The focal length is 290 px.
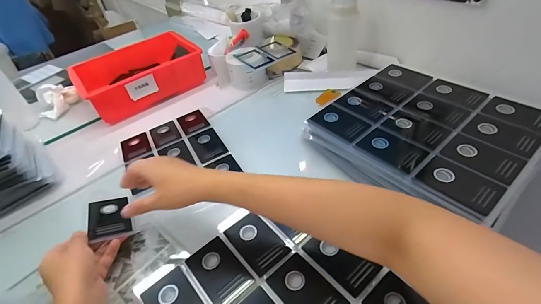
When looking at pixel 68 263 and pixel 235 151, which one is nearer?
pixel 68 263

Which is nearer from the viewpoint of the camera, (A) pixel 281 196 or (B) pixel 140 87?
(A) pixel 281 196

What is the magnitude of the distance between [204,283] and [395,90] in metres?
0.472

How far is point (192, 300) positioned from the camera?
368 mm

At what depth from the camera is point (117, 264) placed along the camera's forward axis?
1.391 feet

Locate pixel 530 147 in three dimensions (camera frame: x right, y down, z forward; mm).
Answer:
(372, -7, 420)

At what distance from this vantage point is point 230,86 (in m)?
0.758

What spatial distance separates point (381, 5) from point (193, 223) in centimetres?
64.3

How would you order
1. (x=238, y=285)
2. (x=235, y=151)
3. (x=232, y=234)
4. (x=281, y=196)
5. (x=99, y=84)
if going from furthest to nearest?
(x=99, y=84) > (x=235, y=151) > (x=232, y=234) > (x=238, y=285) > (x=281, y=196)

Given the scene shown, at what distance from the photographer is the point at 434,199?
376mm

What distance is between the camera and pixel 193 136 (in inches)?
24.25

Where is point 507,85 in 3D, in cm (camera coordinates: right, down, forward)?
(42.0, -11.8, 52.0)

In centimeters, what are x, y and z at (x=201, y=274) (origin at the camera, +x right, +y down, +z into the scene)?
(-9.2, 16.3, 39.0)

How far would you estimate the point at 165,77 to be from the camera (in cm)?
71.9

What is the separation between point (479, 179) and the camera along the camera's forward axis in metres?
0.379

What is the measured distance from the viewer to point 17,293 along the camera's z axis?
0.408m

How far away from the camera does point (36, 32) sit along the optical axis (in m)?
2.108

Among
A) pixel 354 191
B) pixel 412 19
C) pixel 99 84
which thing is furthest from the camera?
pixel 99 84

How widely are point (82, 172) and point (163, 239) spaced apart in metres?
0.269

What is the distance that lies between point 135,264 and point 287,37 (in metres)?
0.645

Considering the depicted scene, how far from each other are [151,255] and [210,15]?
967 mm

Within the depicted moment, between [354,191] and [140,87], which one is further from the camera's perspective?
[140,87]
